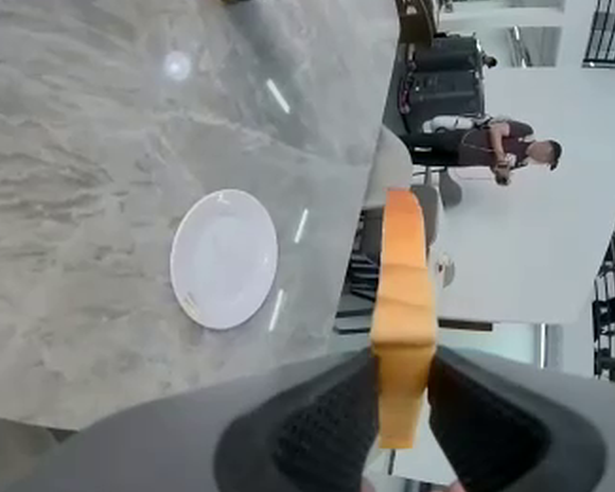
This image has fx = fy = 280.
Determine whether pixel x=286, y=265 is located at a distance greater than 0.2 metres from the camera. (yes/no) yes
